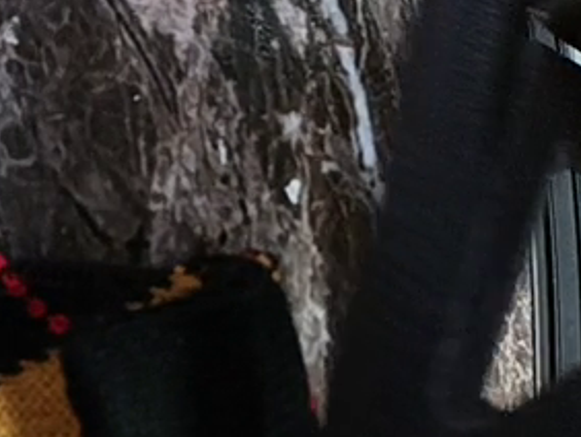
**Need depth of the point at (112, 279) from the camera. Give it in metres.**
0.082 m.

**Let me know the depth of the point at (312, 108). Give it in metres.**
0.124 m.

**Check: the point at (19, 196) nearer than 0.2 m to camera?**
Yep.

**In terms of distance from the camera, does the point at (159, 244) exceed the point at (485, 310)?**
Yep.

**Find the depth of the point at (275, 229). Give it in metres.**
0.112 m.

